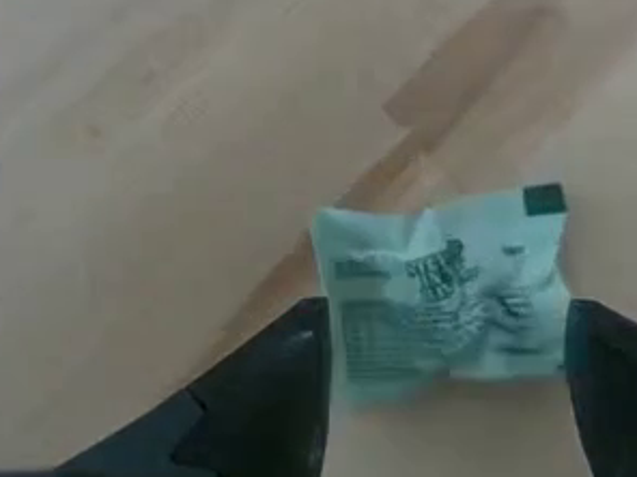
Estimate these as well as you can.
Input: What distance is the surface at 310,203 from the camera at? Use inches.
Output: 5.1
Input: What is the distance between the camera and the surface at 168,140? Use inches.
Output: 5.2
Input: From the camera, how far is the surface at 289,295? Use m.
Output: 0.133
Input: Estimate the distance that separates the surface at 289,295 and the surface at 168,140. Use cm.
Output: 3.6
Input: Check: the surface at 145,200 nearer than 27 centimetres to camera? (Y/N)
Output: Y
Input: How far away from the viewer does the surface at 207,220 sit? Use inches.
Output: 5.2
